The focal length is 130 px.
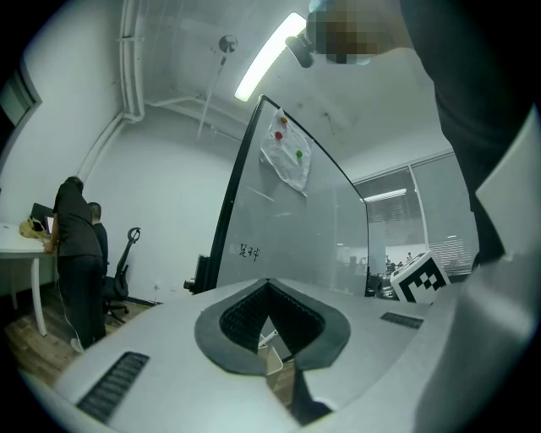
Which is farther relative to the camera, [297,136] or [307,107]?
[307,107]

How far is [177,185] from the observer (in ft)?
5.783

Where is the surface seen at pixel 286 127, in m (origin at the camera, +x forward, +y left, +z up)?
(0.422, -0.069, 0.339)

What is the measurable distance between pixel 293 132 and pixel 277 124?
87mm

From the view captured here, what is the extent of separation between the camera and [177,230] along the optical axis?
5.505 feet

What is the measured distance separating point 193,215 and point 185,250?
567 millimetres

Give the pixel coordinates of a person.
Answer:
[74,253]

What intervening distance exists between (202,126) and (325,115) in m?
2.410

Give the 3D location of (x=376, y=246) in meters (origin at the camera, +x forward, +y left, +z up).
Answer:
(1.491, -1.553, -0.430)

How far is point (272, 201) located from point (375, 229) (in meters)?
2.020

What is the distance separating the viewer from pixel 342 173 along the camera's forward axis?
0.717 meters

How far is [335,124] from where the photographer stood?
2.084m

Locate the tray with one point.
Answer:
[271,356]

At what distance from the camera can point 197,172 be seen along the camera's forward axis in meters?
1.985

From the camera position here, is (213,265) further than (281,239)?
No

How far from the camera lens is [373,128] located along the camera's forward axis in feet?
5.673

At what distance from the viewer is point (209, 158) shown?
7.037 ft

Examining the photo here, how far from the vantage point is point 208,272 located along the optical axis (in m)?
0.202

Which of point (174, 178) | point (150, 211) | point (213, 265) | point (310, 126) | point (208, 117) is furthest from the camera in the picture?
point (310, 126)
